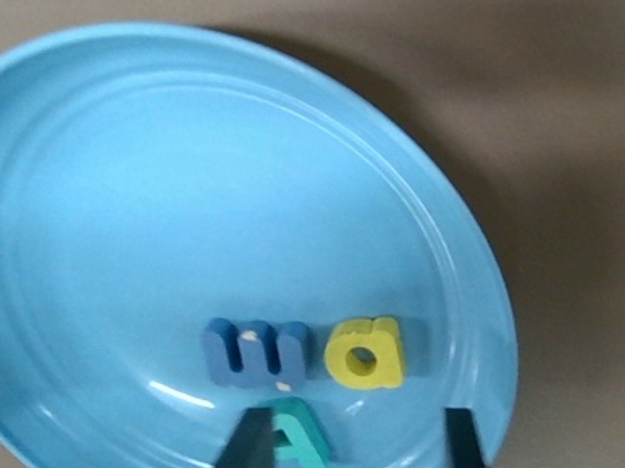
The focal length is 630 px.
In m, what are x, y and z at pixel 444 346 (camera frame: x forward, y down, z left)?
(0.196, 0.035, -0.042)

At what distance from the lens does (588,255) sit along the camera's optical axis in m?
0.178

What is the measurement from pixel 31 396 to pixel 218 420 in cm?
6.8

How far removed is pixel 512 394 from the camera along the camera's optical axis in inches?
6.88

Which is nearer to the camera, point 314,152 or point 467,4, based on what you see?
point 467,4

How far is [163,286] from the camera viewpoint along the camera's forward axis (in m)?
0.223

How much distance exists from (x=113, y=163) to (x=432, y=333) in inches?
4.48

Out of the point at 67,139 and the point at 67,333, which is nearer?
the point at 67,139

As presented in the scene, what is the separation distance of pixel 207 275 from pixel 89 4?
0.091 m

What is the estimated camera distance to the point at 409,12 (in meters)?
0.163

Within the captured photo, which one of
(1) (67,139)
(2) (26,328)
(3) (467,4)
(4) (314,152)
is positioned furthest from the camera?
(2) (26,328)

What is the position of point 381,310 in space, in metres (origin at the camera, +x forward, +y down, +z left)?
(0.201, 0.024, -0.023)

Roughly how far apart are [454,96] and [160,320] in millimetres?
130

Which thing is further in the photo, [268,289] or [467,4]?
[268,289]

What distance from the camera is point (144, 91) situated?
0.617 feet

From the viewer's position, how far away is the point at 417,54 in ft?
0.549

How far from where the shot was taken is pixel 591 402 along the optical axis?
20.0cm

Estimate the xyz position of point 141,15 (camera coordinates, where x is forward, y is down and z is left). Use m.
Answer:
(0.187, -0.064, 0.049)

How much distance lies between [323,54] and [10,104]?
0.093 meters

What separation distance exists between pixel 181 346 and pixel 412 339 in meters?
0.085

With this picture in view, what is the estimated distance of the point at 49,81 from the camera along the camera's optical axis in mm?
187

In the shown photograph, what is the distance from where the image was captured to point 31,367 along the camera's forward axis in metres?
0.244

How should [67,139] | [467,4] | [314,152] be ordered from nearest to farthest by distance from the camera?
[467,4], [314,152], [67,139]
